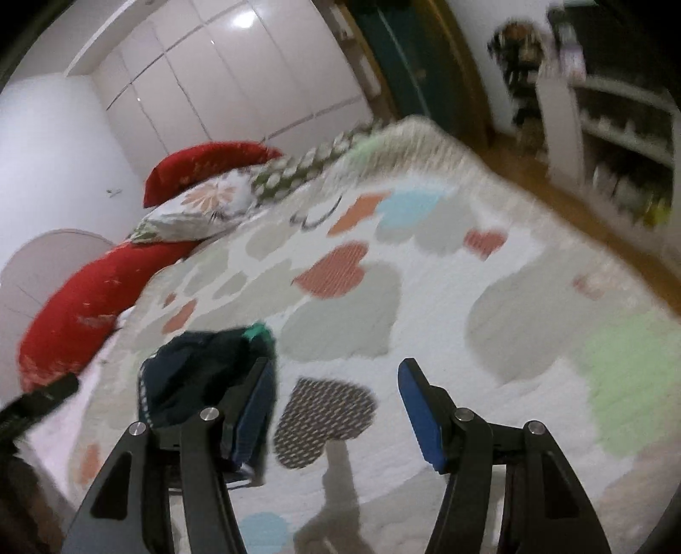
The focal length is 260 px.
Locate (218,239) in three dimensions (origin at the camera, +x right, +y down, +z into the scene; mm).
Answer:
(-337, -156, 690)

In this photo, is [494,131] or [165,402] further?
[494,131]

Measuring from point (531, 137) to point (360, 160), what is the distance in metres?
1.910

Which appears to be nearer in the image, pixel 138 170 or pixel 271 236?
pixel 271 236

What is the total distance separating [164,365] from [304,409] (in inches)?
4.85

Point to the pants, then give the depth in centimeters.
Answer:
(200, 371), 18.0 centimeters

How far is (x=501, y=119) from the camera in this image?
5.425 feet

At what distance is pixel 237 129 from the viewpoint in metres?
1.703

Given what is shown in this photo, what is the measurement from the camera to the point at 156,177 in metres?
0.647

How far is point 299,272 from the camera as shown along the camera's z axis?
12.72 inches

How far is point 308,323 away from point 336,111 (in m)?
2.024

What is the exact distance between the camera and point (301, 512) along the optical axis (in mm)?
115

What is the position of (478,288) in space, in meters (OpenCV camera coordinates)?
(0.115, -0.004, 0.189)

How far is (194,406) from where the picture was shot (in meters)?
0.153

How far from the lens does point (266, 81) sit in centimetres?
147.3

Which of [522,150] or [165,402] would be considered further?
[522,150]

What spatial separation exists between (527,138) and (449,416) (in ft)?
7.477

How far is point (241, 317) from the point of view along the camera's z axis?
304mm
